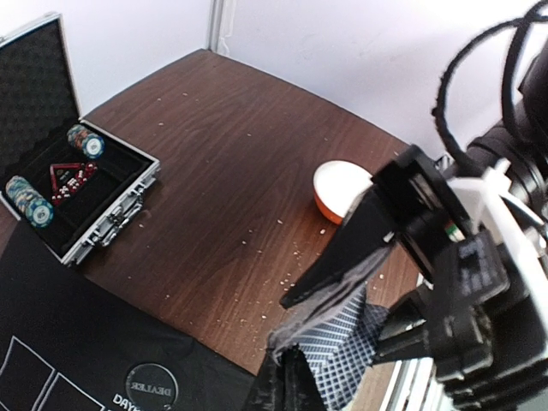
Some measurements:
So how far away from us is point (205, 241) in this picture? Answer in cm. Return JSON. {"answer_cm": 38.8}
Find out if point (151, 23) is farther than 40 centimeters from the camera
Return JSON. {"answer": true}
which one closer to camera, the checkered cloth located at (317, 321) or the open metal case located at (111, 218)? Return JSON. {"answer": "checkered cloth"}
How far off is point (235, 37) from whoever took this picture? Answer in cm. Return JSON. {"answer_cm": 71.9}
